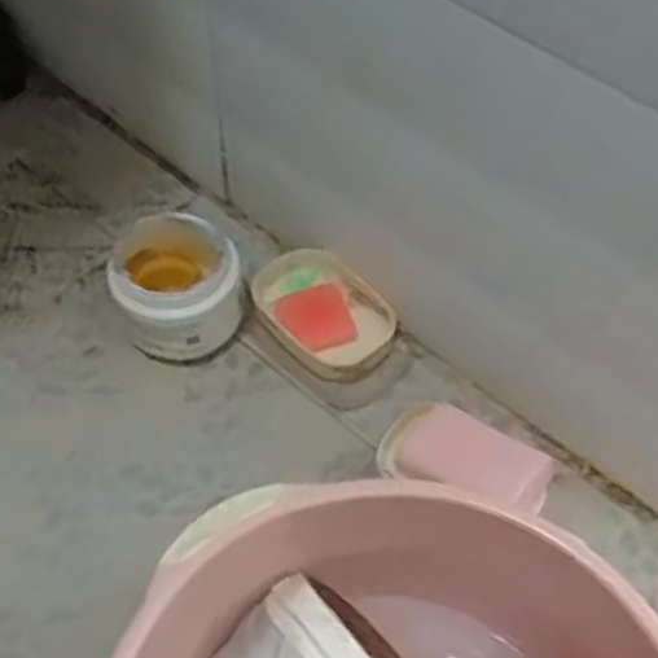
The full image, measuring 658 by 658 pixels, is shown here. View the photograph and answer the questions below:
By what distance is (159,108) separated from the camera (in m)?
0.808

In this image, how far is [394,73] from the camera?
1.847ft

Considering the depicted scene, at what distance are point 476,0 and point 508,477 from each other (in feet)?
0.989

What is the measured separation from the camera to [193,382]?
2.351ft

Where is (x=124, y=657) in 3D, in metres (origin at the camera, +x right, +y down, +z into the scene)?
(-0.106, 0.170, 0.448)

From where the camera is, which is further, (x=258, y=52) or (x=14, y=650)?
(x=258, y=52)

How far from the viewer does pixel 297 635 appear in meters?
0.478

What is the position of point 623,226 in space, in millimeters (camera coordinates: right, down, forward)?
(173, -60, 523)

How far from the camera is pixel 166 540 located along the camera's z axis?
0.625 m

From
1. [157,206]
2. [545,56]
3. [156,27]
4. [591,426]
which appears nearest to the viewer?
[545,56]

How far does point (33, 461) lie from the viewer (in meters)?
0.664

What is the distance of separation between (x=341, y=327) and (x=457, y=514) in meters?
0.270

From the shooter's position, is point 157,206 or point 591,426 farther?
point 157,206

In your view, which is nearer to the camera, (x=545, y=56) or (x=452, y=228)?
(x=545, y=56)

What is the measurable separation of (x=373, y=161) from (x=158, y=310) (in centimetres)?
19.6

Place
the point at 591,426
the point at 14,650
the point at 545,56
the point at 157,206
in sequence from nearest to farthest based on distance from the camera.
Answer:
the point at 545,56 → the point at 14,650 → the point at 591,426 → the point at 157,206

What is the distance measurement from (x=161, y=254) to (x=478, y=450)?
304mm

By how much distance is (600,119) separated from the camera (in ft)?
1.565

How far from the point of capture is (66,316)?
0.755 m

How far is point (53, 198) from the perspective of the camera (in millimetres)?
847

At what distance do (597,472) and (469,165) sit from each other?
0.837ft

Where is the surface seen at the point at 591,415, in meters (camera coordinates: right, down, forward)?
(0.189, 0.062, 0.633)

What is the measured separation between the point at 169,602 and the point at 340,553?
0.369 ft
